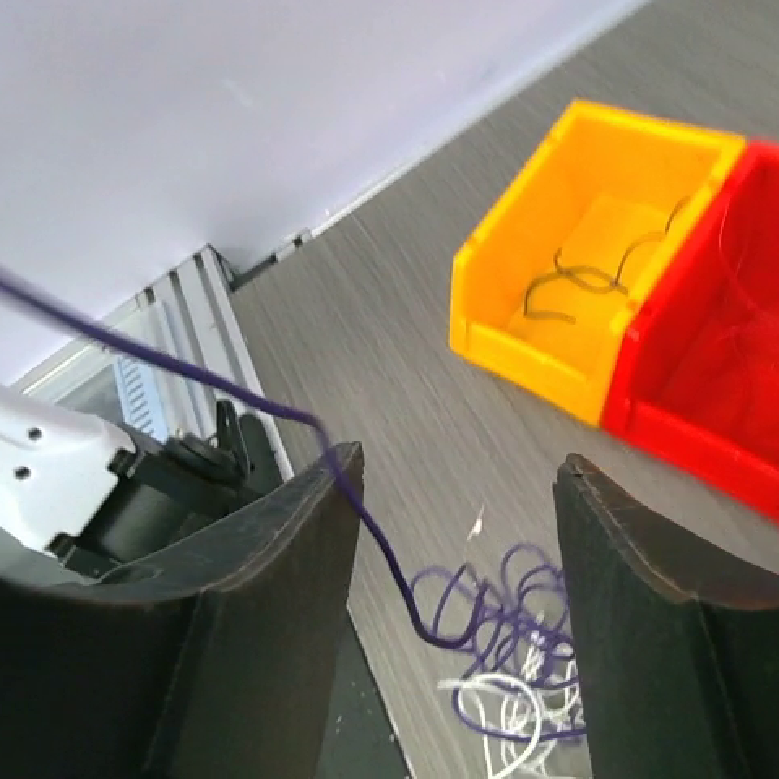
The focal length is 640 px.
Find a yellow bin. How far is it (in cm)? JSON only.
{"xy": [557, 268], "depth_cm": 45.5}
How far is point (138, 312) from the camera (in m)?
0.61
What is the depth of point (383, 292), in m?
0.51
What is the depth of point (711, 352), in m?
0.39
